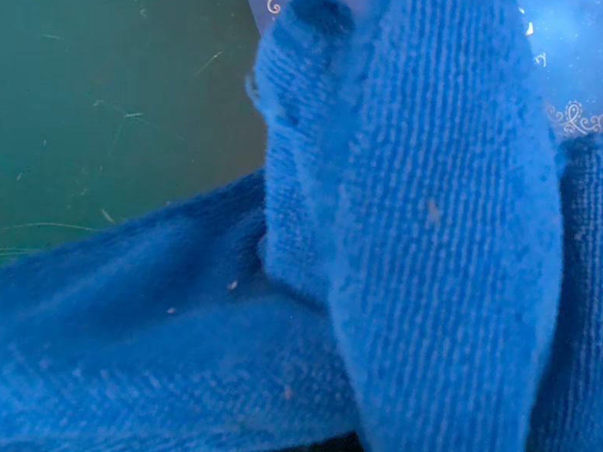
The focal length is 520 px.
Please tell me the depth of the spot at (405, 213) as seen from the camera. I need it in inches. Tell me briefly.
2.9 inches.
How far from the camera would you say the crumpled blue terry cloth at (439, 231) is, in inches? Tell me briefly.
2.8 inches.
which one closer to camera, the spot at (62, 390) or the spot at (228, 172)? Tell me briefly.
It's the spot at (62, 390).
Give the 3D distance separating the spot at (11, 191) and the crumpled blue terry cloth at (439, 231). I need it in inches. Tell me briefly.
It's about 9.2 inches.
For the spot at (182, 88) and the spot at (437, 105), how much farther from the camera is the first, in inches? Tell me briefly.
It's 7.0 inches deeper.
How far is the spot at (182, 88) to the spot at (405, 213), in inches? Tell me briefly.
~7.8 inches
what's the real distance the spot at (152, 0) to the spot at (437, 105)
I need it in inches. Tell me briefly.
The distance is about 8.9 inches.
